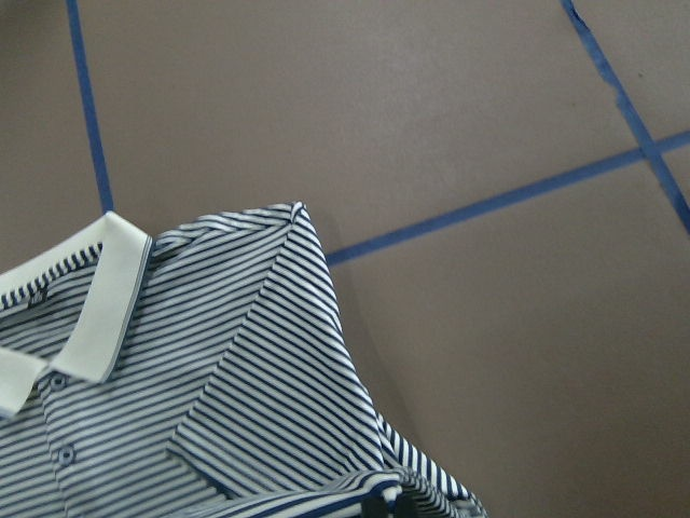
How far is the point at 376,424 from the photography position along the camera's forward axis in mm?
308

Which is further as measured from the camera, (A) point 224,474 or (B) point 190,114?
(B) point 190,114

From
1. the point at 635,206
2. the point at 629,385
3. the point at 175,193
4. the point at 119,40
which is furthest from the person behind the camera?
the point at 119,40

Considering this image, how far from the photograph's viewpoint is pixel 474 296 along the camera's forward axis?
34.0 cm

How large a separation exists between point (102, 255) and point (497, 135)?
0.308 m

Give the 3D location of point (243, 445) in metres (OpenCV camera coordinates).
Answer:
(-0.066, 0.120, 0.319)

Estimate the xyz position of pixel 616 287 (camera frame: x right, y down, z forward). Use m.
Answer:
(0.180, 0.020, 0.332)

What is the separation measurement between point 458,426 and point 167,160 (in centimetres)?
29.6

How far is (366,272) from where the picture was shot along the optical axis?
354 millimetres

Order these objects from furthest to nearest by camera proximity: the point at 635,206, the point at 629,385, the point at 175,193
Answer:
the point at 175,193
the point at 635,206
the point at 629,385

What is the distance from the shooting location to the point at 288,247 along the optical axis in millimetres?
351

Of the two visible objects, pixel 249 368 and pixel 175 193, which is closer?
pixel 249 368

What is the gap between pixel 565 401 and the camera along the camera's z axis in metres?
0.316

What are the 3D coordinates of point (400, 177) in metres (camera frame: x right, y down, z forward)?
(0.040, -0.060, 0.372)

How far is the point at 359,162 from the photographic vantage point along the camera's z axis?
37.9cm

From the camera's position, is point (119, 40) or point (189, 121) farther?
point (119, 40)

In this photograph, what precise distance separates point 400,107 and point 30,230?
12.19 inches

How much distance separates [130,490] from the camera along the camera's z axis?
1.068ft

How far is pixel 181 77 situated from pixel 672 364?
1.385ft

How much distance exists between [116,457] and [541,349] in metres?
0.290

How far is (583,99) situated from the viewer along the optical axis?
372mm

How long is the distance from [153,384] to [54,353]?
8.4cm

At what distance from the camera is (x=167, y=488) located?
1.062 ft
